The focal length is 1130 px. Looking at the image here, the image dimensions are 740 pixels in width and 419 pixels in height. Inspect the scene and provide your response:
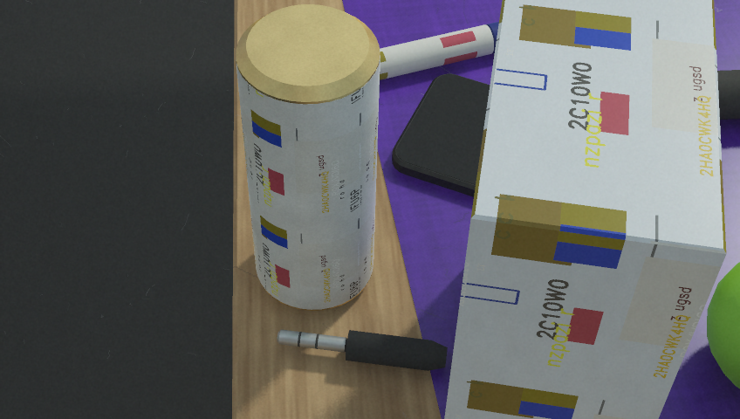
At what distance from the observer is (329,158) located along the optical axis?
42.2 centimetres

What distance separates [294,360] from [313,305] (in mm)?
26

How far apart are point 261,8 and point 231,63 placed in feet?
4.57

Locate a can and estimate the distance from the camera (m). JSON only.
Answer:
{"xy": [311, 152], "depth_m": 0.418}

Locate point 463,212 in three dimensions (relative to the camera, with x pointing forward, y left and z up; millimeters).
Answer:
(537, -45, -1)

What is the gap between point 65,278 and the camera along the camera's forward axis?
1.69 meters

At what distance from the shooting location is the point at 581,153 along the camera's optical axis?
27.3 centimetres

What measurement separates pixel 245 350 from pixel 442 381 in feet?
0.28

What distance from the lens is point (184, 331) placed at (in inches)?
64.19

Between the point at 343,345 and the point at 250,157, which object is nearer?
the point at 250,157

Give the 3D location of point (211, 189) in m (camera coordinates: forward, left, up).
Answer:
(1.809, 0.253, 0.031)

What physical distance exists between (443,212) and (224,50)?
1.55m

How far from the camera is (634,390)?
301 mm

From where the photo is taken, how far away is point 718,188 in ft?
0.87

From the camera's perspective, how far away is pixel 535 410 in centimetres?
31.6

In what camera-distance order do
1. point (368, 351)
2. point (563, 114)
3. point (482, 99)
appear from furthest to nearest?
point (482, 99) > point (368, 351) > point (563, 114)

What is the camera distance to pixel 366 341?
18.61 inches

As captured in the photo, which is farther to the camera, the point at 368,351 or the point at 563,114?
the point at 368,351
